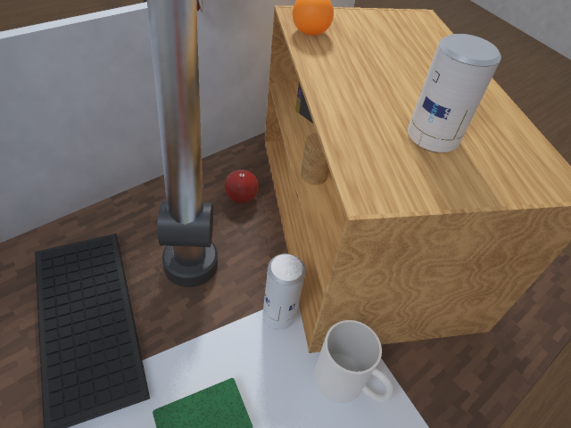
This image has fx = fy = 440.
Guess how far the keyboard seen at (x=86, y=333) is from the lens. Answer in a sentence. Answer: The photo places the keyboard seen at (x=86, y=333) at a depth of 64.4 cm.
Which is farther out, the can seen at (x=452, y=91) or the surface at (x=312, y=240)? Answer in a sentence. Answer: Of the can seen at (x=452, y=91) and the surface at (x=312, y=240), the more remote from the camera is the surface at (x=312, y=240).
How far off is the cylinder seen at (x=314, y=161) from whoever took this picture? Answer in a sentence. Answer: The z-distance from the camera to the cylinder seen at (x=314, y=161) is 66.3 cm.
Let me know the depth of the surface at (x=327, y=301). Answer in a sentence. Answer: In camera coordinates, the surface at (x=327, y=301) has a depth of 56.4 cm.
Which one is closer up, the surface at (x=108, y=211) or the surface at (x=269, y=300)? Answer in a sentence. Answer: Depth-wise, of the surface at (x=108, y=211) and the surface at (x=269, y=300), the nearer is the surface at (x=269, y=300).
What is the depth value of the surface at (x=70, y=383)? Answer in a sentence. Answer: The surface at (x=70, y=383) sits 59.2 cm from the camera.
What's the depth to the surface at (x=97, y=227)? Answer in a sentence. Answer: In this image, the depth of the surface at (x=97, y=227) is roughly 79.6 cm.
